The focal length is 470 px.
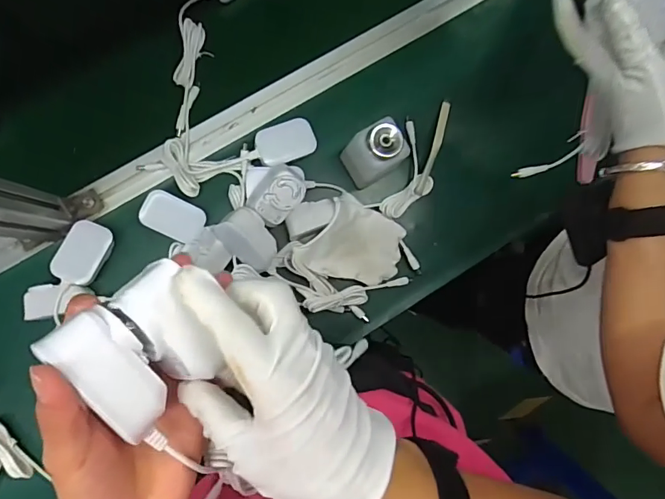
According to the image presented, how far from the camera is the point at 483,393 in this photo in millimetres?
1416

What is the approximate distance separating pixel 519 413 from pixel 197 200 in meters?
1.16

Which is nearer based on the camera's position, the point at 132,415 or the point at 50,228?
the point at 132,415

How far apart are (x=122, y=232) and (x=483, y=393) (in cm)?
119.0

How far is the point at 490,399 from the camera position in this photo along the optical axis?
140.3 cm

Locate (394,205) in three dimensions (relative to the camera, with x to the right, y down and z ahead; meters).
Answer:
(0.077, -0.055, 0.585)

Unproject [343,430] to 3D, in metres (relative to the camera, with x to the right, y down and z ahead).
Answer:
(0.005, 0.090, 0.235)

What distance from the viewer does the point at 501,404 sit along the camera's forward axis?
1380 millimetres

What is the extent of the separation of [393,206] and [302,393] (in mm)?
388

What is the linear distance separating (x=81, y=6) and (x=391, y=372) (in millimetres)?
559

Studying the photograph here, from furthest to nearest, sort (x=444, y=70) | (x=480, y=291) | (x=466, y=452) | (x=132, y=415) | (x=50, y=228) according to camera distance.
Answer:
1. (x=480, y=291)
2. (x=444, y=70)
3. (x=50, y=228)
4. (x=466, y=452)
5. (x=132, y=415)

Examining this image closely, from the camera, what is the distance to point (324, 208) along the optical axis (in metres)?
0.57

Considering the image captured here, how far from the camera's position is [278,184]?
523 mm

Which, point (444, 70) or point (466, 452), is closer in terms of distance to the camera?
point (466, 452)

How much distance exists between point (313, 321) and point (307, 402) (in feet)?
1.15

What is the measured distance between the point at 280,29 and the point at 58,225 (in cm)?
41.1

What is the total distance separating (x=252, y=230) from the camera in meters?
0.51

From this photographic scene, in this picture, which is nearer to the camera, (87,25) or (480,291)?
(87,25)

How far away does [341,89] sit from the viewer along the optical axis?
0.65 metres

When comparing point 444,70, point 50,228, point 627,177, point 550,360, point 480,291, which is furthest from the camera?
point 480,291

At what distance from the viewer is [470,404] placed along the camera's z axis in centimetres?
144.2

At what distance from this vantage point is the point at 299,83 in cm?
61.2

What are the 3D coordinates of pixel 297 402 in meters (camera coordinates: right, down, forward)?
(-0.017, 0.073, 0.225)
